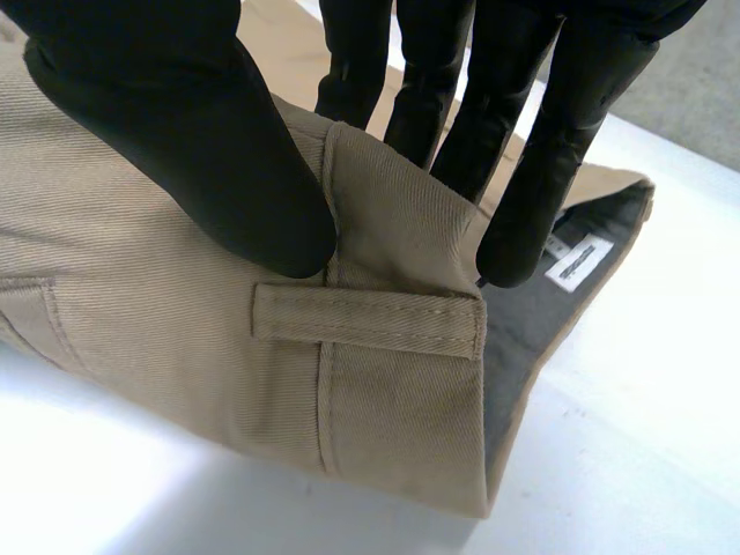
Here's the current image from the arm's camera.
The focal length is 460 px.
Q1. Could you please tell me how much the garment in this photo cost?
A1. I'm sorry, but the photo doesn't show what the garment cost, so I can't tell.

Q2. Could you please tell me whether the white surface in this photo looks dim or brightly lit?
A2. Brightly lit, nearly washed out.

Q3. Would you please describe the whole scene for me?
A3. A black robotic hand or gripper with several fingers reaches in from the top and is positioned at the edge of a tan twill garment, which looks like a pair of trousers. The garment has a stitched waistband with a loop and a dark grey lining, and it lies on a white surface. A patch of grey shows in the background at the upper right.

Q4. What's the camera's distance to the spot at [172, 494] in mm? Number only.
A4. 133

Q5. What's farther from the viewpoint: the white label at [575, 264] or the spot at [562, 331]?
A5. white label at [575, 264]

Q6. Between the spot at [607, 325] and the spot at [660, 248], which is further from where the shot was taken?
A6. spot at [660, 248]

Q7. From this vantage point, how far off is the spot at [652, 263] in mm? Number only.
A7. 299

